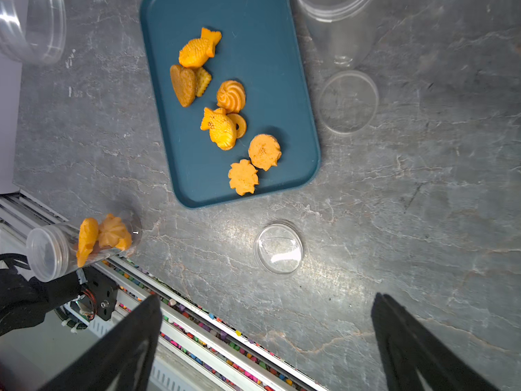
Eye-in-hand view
Query: Determine the vertical component, in the gripper camera image, of the blue tray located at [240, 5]'s offset from the gripper's pointing line. In m, please. A rough figure will do. Use a full sentence.
Result: To line the gripper up with the blue tray in its own frame, it must move 0.14 m up.
Query: Along the approach direction, how far must the gripper still advance to reach the blue tray (m)? A rough figure will do. Use a full sentence.
Result: Only counting the approach direction, the blue tray is forward of the fingertip plane by 0.30 m.
Query: The lid located at [277, 246]: nearer than 0.49 m to the end effector's fingertips?
Result: yes
